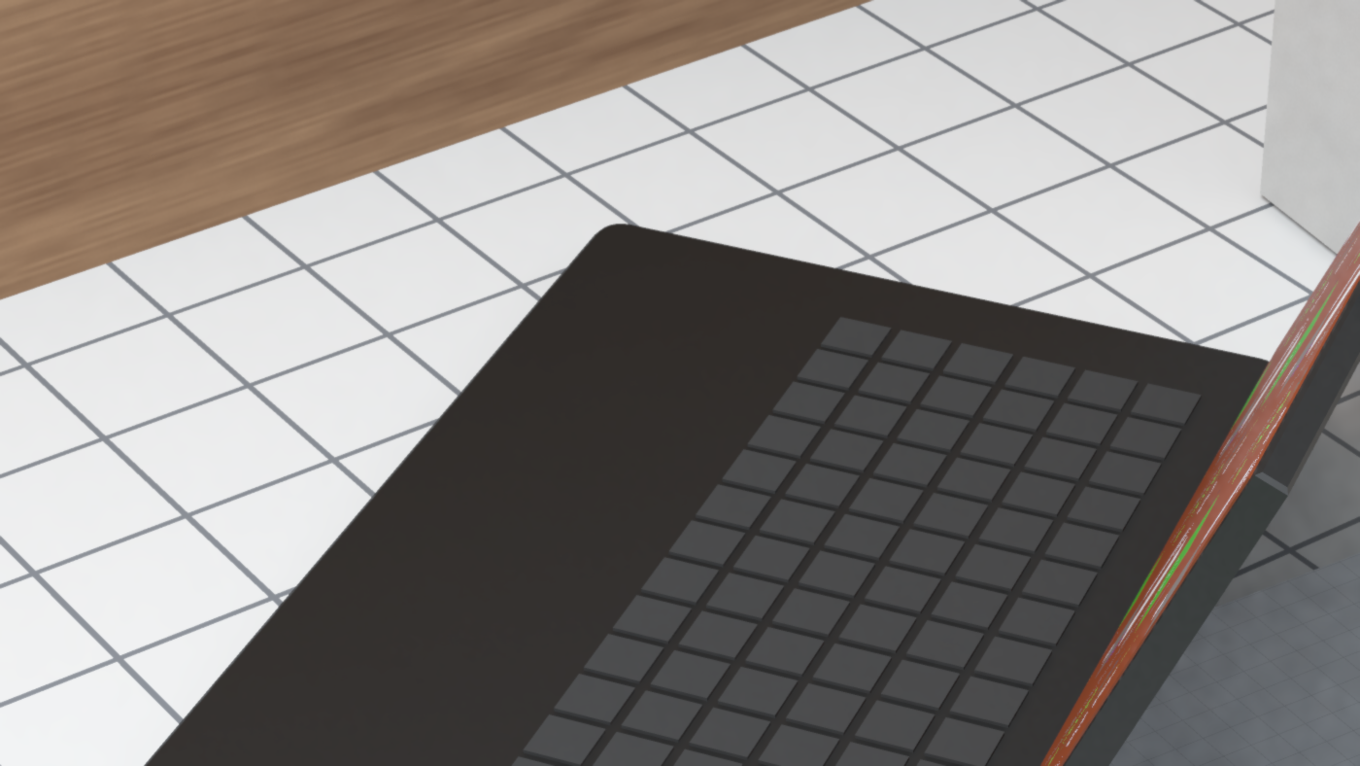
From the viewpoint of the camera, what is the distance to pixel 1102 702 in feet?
3.069

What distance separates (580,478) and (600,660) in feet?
0.284

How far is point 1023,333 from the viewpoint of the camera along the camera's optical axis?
1260 millimetres

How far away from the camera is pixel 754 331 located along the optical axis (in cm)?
126.2

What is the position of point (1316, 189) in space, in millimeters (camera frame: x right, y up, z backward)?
(196, 60, -1321)

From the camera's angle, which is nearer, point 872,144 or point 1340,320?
point 1340,320

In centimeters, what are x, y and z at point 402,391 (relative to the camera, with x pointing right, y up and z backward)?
(-8.2, -0.2, -126.2)

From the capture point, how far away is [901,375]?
123.9cm

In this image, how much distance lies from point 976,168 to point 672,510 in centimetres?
23.4

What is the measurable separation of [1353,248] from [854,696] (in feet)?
0.568

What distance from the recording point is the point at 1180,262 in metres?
1.321

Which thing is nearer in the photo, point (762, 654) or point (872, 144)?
point (762, 654)

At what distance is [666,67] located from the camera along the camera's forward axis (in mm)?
1424

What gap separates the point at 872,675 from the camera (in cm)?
111.8

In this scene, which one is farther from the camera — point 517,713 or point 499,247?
point 499,247

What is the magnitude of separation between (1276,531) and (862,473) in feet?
0.385

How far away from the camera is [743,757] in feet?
3.577
